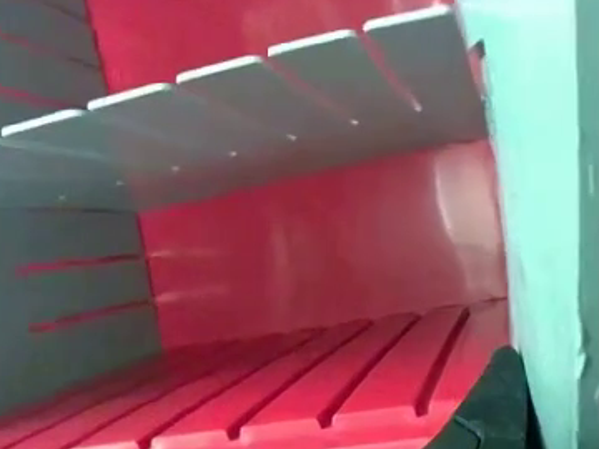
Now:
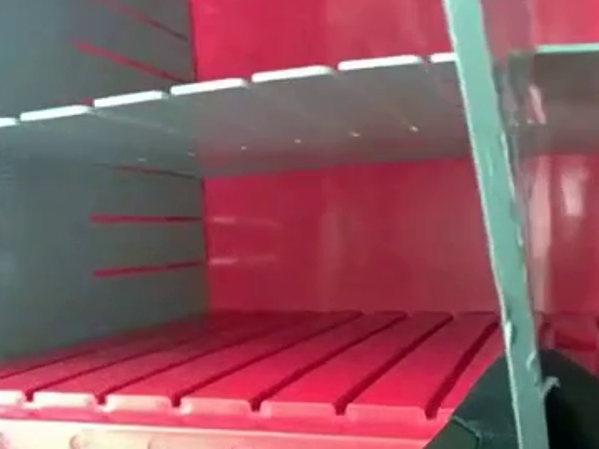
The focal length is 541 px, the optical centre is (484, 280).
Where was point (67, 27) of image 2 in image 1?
out of view
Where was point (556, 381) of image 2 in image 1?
on the gripper
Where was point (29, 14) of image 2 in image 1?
out of view
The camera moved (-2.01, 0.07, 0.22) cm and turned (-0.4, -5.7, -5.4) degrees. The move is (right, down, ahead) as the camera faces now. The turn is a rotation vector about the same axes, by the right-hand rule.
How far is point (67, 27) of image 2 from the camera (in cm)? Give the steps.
Same point in image 1: out of view, so can't triangulate
Depth ≈ 24.1 cm
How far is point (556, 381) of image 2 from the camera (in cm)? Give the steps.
Same point in image 1: it moves with the camera, so can't triangulate
Depth ≈ 8.6 cm
